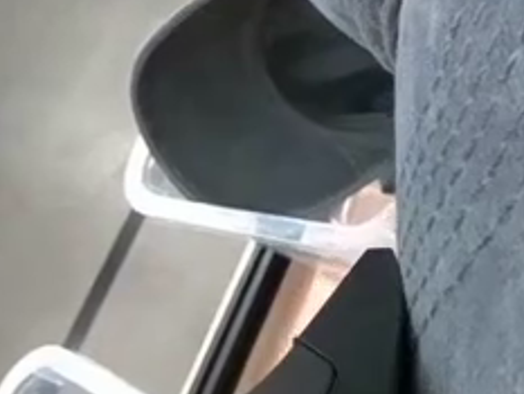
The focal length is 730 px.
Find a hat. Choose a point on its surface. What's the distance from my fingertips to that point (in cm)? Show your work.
Where the fingertips would meet: pixel (423, 291), depth ≈ 11.0 cm
Hat: pixel (257, 88), depth ≈ 40.8 cm
Ahead = object depth - fingertip depth = 40.8 - 11.0 = 29.8 cm
Right of the fingertips ≈ -6.5 cm
Down from the fingertips ≈ -6.1 cm
Total distance = √(ahead² + right² + down²) = √(29.8² + (-6.5)² + (-6.1)²) = 31.1 cm
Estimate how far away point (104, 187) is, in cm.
214.8
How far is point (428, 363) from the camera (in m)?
0.078
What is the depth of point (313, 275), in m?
0.490
